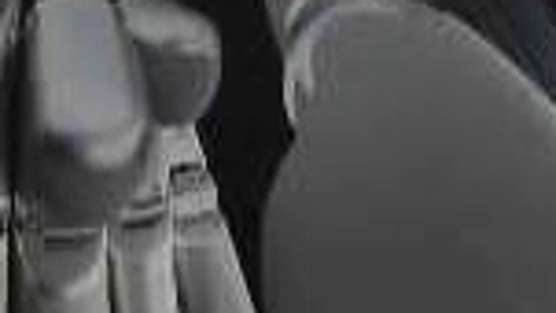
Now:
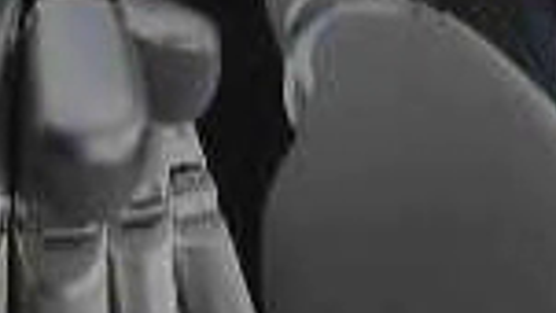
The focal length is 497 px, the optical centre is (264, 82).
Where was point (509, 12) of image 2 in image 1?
[506, 12]
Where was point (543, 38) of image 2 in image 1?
[539, 38]
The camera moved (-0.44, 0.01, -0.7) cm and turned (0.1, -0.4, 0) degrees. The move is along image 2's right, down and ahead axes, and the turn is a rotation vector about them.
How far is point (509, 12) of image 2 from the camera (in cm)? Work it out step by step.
In image 1: (506, 12)
Lens distortion: too large to triangulate
Depth by eye ≈ 197.8 cm
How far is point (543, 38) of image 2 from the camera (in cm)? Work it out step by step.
In image 1: (539, 38)
Lens distortion: too large to triangulate
Depth by eye ≈ 217.2 cm
